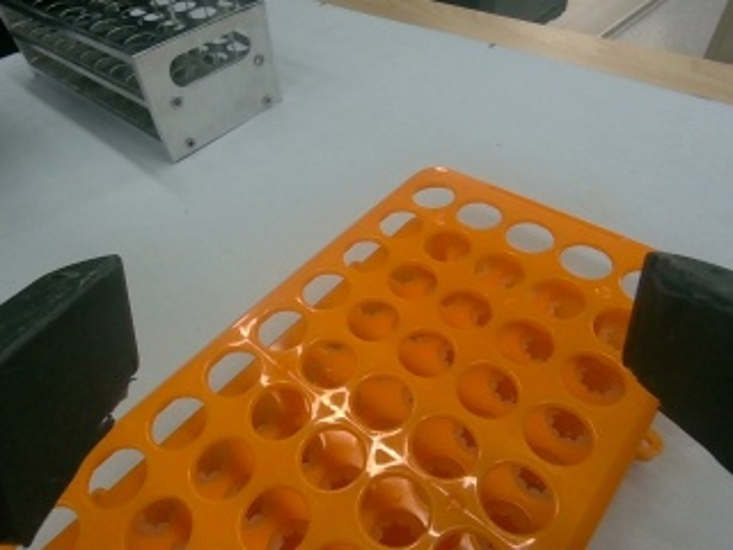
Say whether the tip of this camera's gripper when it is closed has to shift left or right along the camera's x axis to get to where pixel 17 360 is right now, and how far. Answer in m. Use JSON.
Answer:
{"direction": "left", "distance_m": 0.045}

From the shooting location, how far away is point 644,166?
0.294 meters

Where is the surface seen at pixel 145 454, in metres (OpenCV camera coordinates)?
(-0.066, 0.054, 0.145)

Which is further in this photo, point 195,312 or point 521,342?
point 195,312

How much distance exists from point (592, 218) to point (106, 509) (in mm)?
252

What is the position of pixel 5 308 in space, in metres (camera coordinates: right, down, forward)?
(-0.050, 0.005, 0.066)

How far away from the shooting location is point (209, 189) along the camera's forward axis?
312mm

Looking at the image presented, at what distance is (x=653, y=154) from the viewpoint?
301 mm

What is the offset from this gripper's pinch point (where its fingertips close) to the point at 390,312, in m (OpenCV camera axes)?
(0.005, 0.007, 0.063)

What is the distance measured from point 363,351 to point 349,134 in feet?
0.709

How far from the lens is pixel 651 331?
0.079 meters

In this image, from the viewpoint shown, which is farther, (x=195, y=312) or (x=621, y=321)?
(x=195, y=312)

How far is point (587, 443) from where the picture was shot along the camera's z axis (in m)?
0.140

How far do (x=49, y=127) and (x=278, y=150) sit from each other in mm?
200

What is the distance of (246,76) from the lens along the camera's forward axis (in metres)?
0.345

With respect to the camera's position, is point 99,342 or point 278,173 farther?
point 278,173

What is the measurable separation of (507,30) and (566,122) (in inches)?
7.85

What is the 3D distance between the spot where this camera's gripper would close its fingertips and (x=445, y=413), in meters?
0.052

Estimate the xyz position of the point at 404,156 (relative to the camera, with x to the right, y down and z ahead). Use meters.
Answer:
(0.024, -0.075, 0.319)

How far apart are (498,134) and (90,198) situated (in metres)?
0.268

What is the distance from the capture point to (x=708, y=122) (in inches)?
12.51

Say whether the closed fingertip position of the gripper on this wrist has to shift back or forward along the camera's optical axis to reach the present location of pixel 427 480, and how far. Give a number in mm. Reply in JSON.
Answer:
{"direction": "forward", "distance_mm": 22}

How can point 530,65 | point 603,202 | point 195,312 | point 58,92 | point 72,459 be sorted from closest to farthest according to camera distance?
point 72,459
point 195,312
point 603,202
point 530,65
point 58,92

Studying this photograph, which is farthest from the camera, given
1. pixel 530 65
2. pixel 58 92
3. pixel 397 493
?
pixel 58 92

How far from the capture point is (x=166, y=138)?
32.0 cm

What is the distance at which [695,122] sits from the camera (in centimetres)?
31.9
